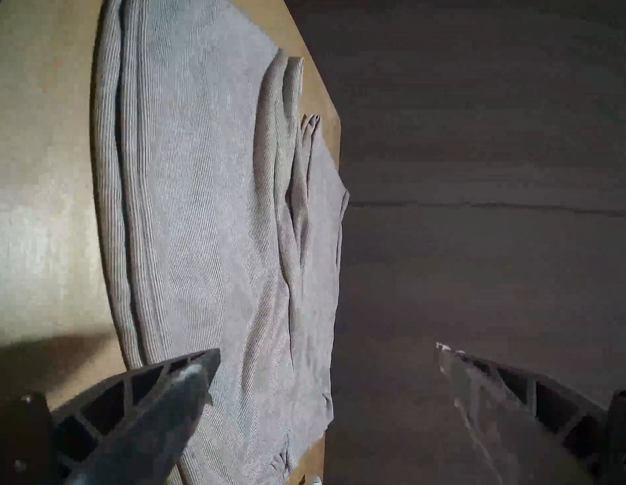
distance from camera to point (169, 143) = 19.1 centimetres
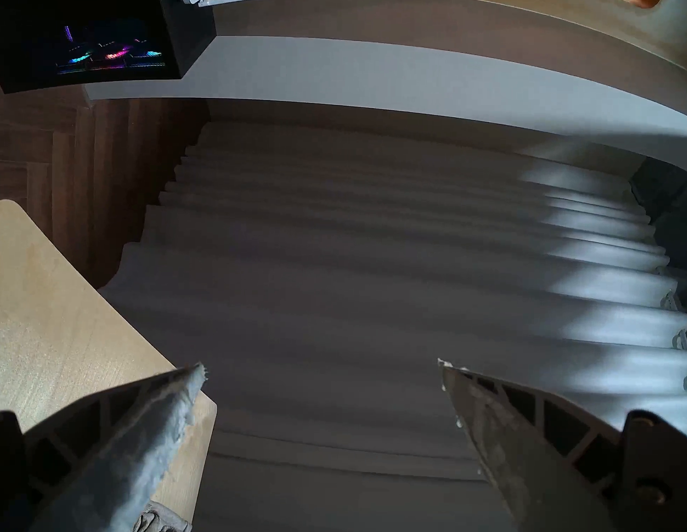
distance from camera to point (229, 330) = 126.3 centimetres
